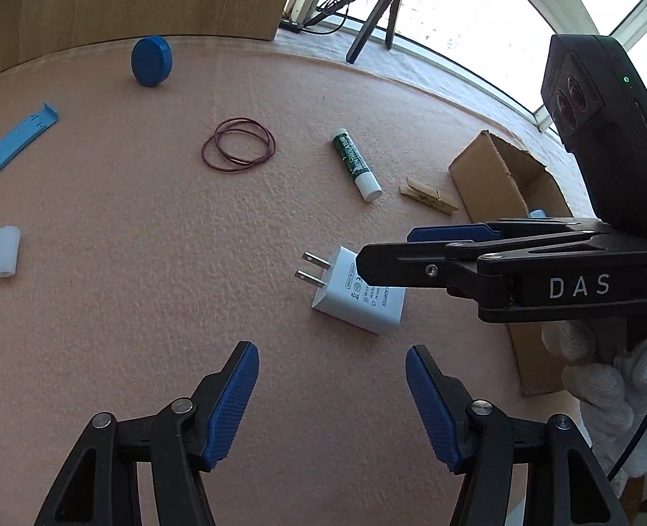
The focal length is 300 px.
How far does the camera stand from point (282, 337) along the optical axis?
0.15 m

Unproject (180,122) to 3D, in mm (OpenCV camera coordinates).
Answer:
(-113, -111, 194)

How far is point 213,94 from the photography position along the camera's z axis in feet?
0.72

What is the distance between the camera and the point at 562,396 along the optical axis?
0.22 meters

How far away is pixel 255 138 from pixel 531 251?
0.20m

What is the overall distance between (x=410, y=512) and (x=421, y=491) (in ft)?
0.05

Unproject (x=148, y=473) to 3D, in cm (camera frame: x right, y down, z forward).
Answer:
(-8.5, 10.0, 9.5)

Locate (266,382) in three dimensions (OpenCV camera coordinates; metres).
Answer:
(-0.030, 0.061, 0.140)

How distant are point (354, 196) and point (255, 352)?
0.485 ft

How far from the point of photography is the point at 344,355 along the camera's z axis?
16.2 cm

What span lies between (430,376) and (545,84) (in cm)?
16.9

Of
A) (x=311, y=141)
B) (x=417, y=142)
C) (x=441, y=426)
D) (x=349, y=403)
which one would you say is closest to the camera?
(x=441, y=426)

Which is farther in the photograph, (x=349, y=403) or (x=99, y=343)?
(x=349, y=403)

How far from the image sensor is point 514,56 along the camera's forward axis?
53.5 centimetres

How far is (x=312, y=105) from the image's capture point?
0.26 m

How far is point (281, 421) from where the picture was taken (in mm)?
133

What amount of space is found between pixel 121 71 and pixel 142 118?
0.331 ft

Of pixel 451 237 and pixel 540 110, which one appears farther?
pixel 540 110

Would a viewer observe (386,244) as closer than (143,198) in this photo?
Yes

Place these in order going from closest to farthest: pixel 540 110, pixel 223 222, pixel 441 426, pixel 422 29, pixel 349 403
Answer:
pixel 441 426 → pixel 349 403 → pixel 223 222 → pixel 422 29 → pixel 540 110

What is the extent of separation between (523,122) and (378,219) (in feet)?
2.71

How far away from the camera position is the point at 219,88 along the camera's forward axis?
0.23 metres

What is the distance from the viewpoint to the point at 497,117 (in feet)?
1.76
